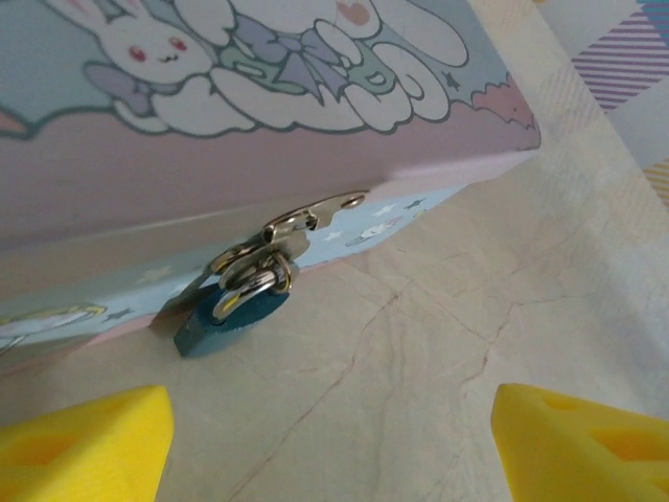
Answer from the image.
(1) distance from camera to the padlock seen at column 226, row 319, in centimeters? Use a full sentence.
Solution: Relative to the camera, the padlock seen at column 226, row 319 sits at a depth of 9.4 cm.
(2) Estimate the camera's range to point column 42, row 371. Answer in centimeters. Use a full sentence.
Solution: Point column 42, row 371 has a depth from the camera of 9.3 cm.
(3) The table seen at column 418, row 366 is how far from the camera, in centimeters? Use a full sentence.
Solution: Seen from the camera, the table seen at column 418, row 366 lies at a depth of 15.7 cm.
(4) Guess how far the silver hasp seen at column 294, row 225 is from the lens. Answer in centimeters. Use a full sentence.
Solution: The silver hasp seen at column 294, row 225 sits 7.5 cm from the camera.
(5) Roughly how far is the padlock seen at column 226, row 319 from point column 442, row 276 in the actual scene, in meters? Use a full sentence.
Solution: A straight line from the padlock seen at column 226, row 319 to point column 442, row 276 would be 0.121 m long.
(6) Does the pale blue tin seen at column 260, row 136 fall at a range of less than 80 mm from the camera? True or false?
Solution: true
